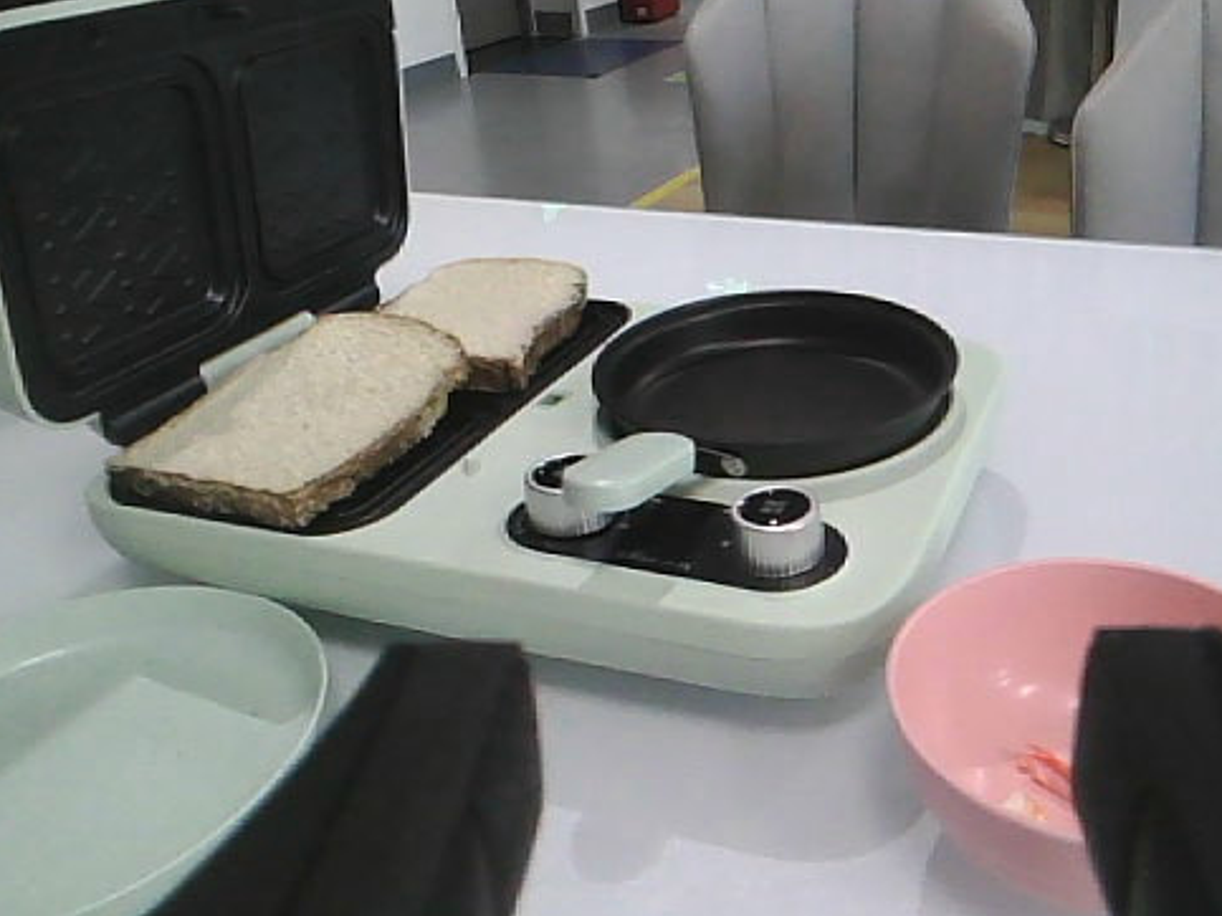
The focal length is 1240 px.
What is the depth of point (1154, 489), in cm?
58.9
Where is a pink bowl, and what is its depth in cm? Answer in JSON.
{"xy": [982, 669], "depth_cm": 41.8}
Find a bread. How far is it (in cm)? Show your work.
Position in the image: (282, 441)
Endpoints: (185, 508), (436, 332)
Size in the image = sqrt((436 - 185)^2 + (508 - 332)^2) = 307 px
True size: about 13.1 cm
Depth = focal length * true size / size in the image = 1240 * 13.1 / 307 = 52.9 cm
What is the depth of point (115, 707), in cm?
47.1
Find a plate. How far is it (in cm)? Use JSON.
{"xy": [140, 712], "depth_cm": 46.9}
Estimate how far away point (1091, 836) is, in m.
0.101
